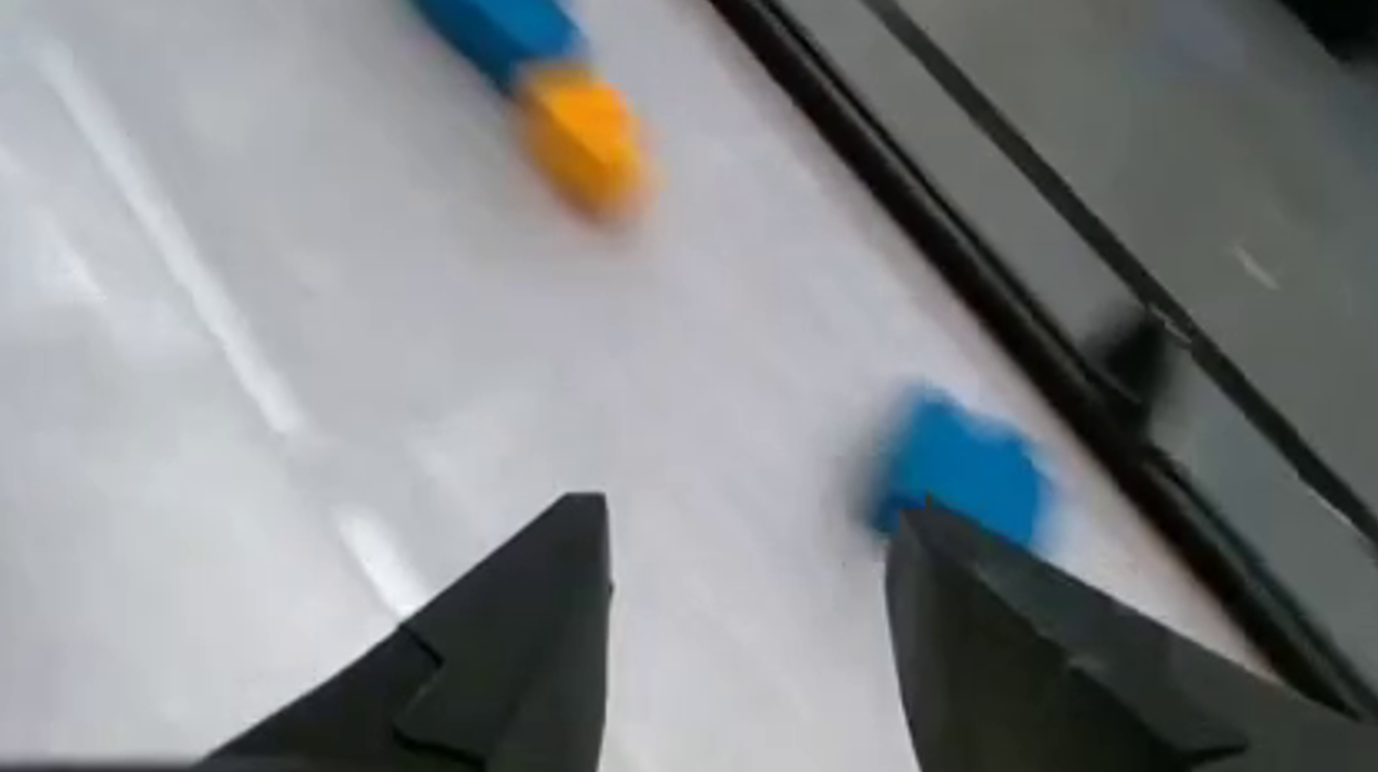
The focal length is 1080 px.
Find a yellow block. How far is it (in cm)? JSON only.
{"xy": [574, 114], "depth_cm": 44.2}
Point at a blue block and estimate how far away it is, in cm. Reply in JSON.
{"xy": [960, 460], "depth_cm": 41.1}
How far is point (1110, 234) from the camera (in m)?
1.92
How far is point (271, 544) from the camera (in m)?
0.35
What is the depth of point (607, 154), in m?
0.44
